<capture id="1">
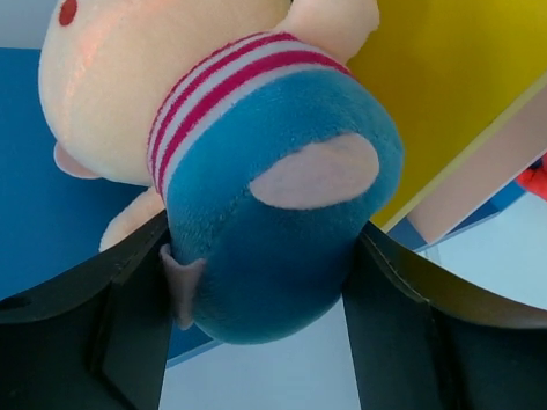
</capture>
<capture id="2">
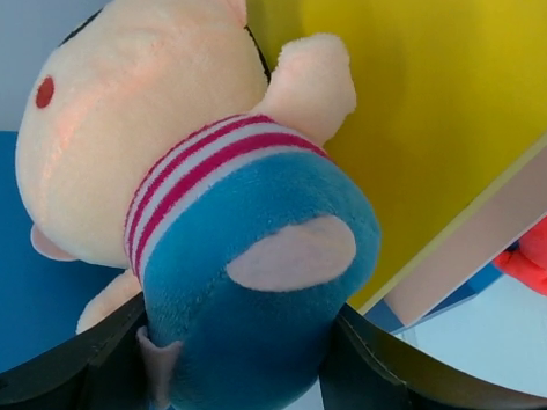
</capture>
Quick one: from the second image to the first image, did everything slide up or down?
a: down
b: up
b

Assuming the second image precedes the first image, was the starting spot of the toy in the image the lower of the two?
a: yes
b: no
a

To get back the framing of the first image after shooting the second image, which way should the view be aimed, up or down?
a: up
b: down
b

